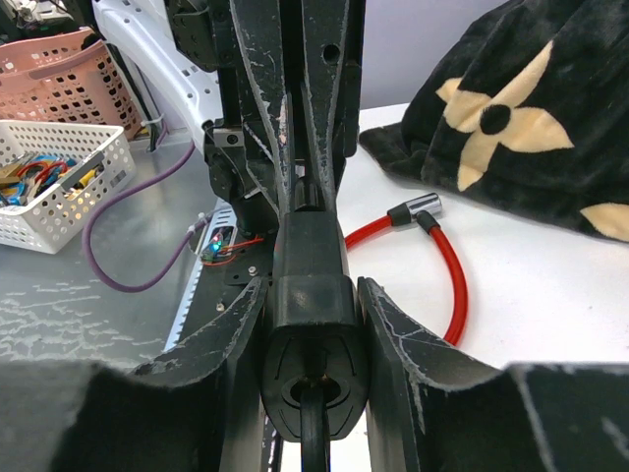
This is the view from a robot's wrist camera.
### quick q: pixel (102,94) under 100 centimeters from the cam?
yes

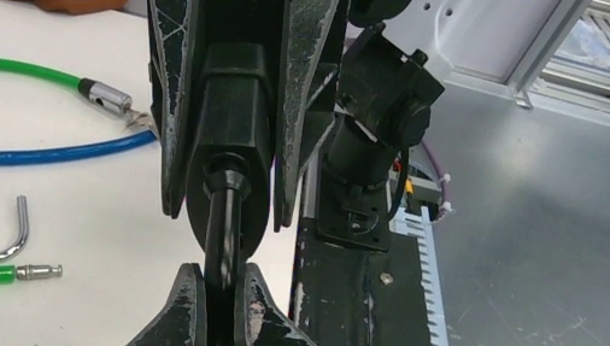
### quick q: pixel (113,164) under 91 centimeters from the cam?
yes

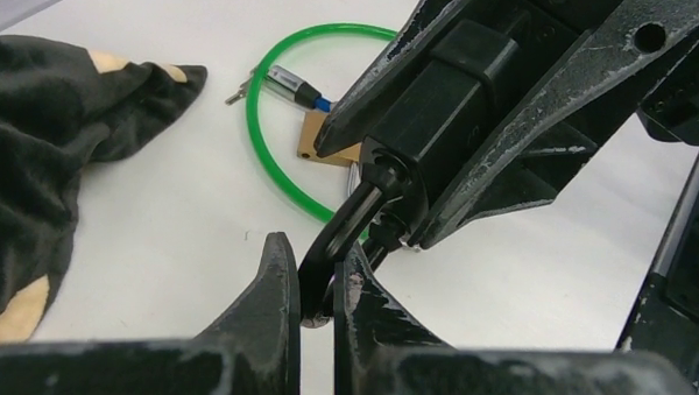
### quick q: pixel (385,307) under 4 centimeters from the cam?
no

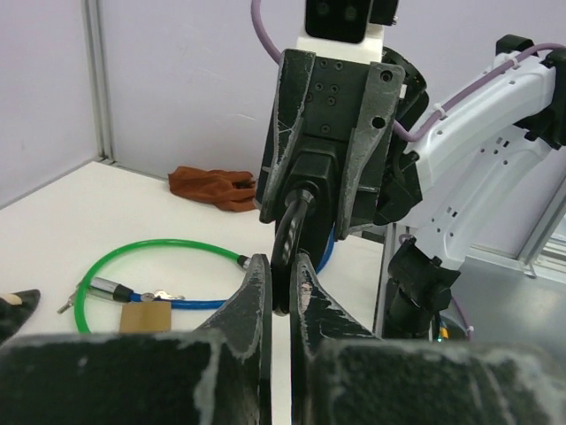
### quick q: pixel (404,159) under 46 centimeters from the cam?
yes

